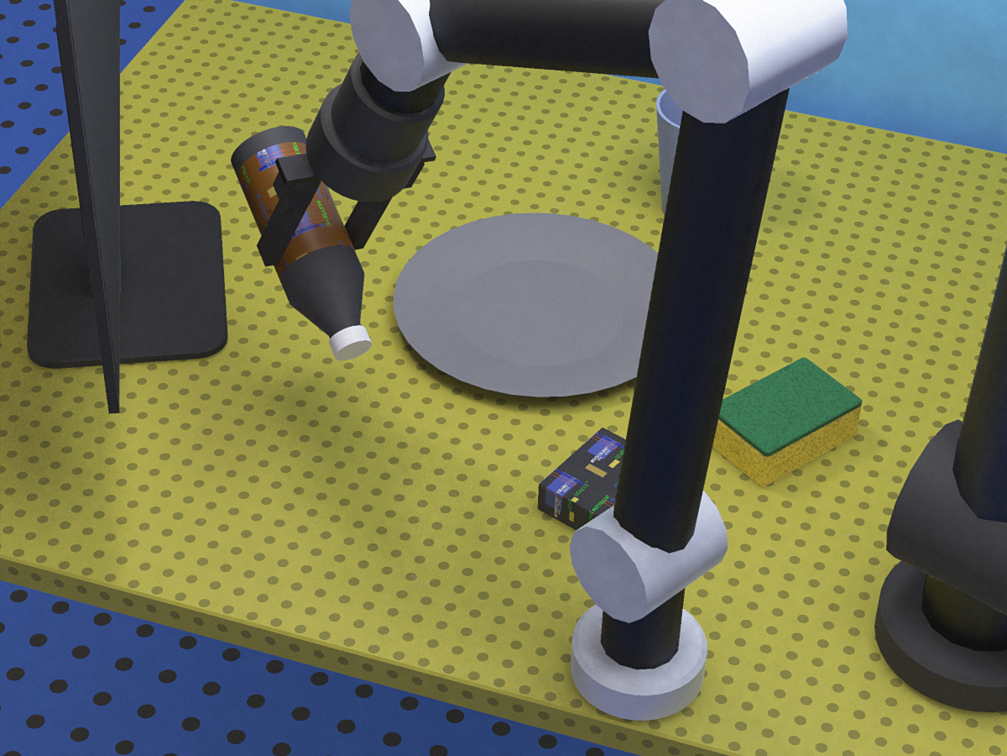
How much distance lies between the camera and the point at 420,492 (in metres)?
1.688

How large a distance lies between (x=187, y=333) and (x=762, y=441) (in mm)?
503

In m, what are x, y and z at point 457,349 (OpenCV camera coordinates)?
(-0.039, -0.024, 1.807)

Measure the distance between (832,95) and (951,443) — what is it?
0.724 m

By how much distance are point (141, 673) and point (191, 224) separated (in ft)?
2.355

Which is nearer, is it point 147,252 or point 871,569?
point 871,569

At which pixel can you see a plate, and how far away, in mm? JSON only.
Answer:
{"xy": [529, 303], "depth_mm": 1867}

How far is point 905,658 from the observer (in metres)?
1.530

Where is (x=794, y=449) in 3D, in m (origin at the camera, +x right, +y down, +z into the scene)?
(0.233, 0.058, 1.697)

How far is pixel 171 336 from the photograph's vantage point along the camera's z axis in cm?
181.3

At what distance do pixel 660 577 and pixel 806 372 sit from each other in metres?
0.383

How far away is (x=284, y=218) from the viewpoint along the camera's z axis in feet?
5.122

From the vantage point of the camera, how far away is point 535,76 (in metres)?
2.154

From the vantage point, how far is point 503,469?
1.711 m

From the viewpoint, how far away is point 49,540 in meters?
1.639

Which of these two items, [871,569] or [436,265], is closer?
[871,569]

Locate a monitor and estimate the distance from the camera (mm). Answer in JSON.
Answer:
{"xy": [152, 236], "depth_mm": 1920}

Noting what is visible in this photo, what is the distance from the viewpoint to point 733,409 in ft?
5.617

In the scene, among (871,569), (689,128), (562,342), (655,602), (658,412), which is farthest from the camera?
(562,342)
